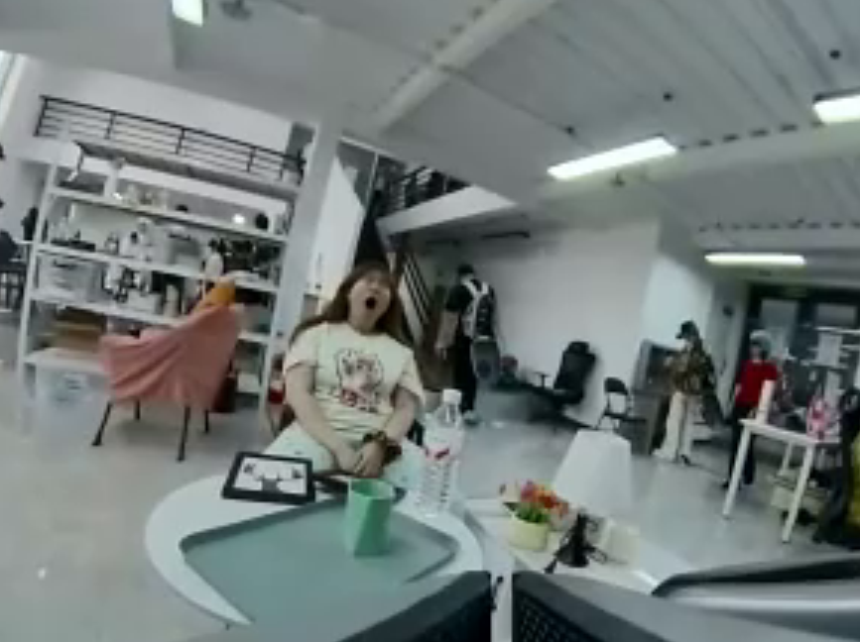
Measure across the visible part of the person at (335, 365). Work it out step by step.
Actual size ≈ 42.4 cm
Edges: (287, 360), (417, 375)
Apparent size = sqrt((417 - 287)^2 + (375 - 360)^2) = 131 px
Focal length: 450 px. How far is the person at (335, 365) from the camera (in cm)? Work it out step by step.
Depth = focal length * actual size / apparent size = 450 * 42.4 / 131 = 145.6 cm
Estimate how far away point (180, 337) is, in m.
2.007
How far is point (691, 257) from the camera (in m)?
5.046
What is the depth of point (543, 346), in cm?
568.3
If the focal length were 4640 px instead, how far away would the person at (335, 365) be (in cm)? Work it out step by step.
Depth = focal length * actual size / apparent size = 4640 * 42.4 / 131 = 1501.8 cm
